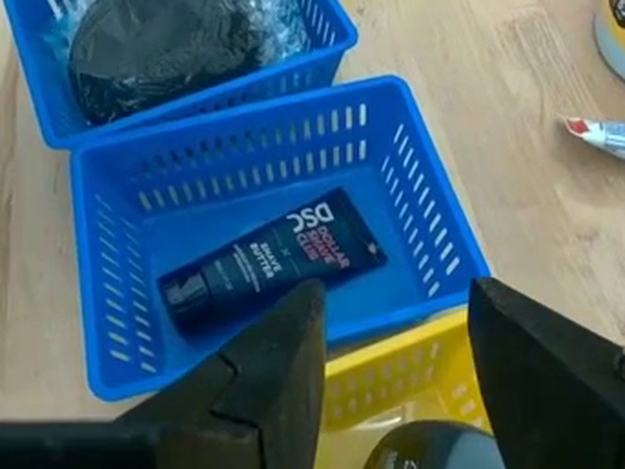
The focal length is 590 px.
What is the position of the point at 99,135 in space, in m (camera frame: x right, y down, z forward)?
(-0.093, -0.043, 0.259)

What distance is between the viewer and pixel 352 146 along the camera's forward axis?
29.5 centimetres

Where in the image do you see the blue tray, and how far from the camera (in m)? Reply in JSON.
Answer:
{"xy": [175, 194], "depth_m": 0.290}

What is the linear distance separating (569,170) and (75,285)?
0.261m

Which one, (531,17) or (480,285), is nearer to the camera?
(480,285)

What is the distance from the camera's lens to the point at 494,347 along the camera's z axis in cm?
9.1

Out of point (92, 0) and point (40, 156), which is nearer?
point (92, 0)

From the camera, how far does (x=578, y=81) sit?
0.339m

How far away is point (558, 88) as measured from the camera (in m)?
0.337

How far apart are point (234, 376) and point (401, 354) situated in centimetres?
16.0

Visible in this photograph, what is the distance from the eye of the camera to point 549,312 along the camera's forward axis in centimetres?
8.8

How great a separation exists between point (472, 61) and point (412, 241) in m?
0.136

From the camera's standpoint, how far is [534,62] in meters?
0.346

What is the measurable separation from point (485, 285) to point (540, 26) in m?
0.314

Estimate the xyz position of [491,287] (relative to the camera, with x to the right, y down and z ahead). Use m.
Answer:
(0.030, 0.009, 0.099)

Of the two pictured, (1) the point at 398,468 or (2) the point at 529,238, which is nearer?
(1) the point at 398,468

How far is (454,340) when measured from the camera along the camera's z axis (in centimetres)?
22.7

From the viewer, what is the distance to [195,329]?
10.57 inches
